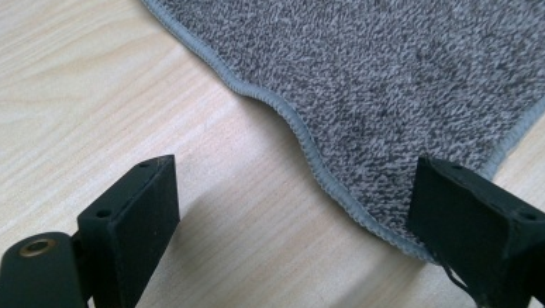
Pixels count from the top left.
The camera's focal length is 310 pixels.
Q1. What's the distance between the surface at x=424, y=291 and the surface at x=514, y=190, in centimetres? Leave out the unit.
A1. 5.0

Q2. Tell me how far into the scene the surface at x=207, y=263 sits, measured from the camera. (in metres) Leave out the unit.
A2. 0.100

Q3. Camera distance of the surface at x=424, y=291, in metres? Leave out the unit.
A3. 0.095

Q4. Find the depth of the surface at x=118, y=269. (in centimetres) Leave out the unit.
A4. 6.2

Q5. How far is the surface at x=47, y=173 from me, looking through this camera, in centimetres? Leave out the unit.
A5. 11.5

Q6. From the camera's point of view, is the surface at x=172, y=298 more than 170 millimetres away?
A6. No

